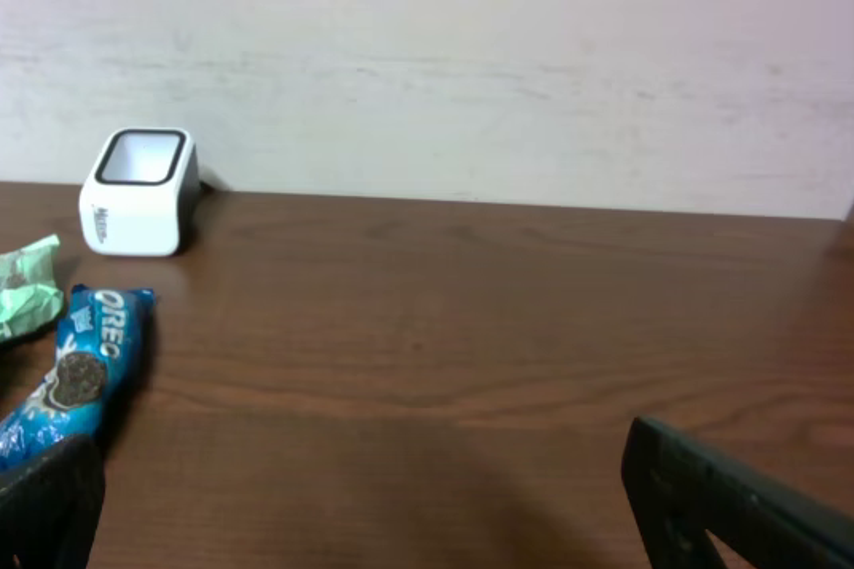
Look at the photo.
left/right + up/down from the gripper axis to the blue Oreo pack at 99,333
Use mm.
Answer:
154 mm left / 85 mm down
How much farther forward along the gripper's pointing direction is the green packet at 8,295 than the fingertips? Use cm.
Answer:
approximately 24.6 cm
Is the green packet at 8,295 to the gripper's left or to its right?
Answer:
left
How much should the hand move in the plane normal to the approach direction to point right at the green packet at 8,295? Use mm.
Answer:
239 mm left / 83 mm down
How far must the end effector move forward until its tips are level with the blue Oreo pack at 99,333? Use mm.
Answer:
approximately 198 mm
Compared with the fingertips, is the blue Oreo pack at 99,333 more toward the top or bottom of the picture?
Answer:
top
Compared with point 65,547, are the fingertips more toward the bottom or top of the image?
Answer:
top
